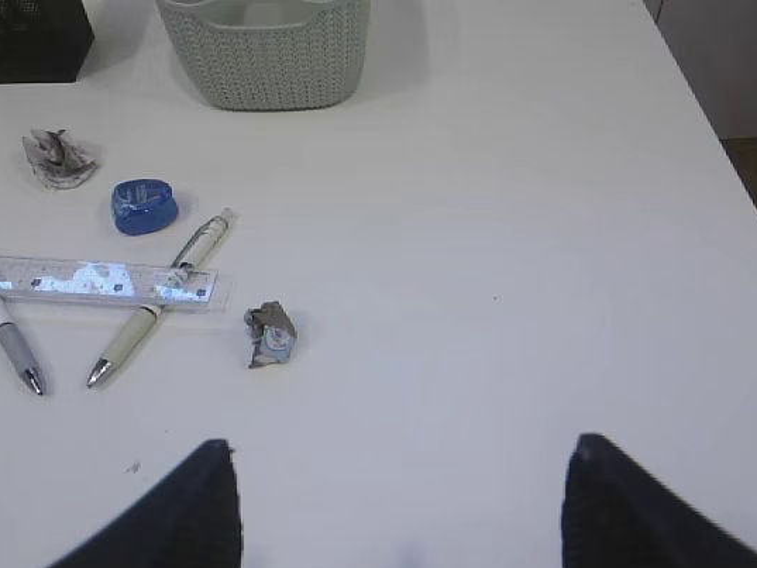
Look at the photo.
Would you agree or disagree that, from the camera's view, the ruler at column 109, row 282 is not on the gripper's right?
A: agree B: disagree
A
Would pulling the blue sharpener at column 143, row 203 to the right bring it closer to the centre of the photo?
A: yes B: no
A
